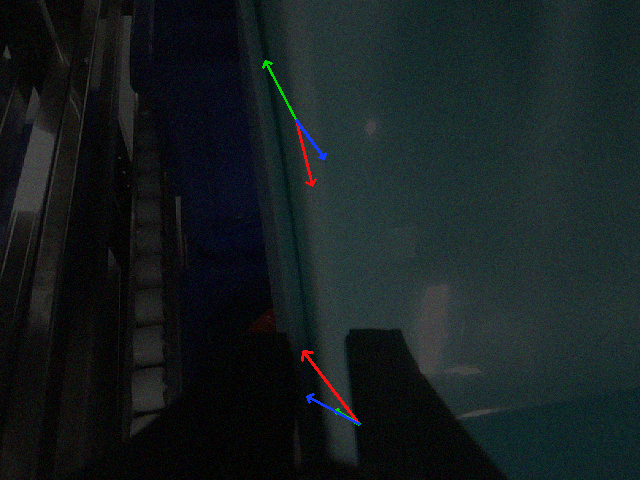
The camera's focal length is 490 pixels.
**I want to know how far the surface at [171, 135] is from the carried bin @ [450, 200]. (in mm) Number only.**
286

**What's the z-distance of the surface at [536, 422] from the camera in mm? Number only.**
235

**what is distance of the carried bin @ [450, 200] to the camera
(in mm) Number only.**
236

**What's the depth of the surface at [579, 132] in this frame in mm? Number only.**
224

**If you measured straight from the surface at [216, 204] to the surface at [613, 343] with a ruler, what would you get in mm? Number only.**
375

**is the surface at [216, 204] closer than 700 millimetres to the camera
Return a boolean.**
true

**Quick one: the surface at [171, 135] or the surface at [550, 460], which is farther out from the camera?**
surface at [171, 135]

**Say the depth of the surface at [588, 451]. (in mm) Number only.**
220

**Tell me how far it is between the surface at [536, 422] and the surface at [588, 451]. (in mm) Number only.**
23

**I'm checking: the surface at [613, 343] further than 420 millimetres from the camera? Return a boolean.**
false

